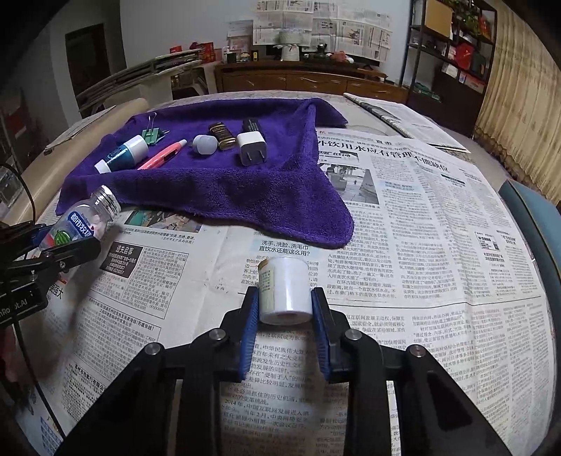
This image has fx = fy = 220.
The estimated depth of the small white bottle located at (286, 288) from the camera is 106mm.
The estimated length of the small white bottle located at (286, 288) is 38mm.
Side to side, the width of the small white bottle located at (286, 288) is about 27mm.
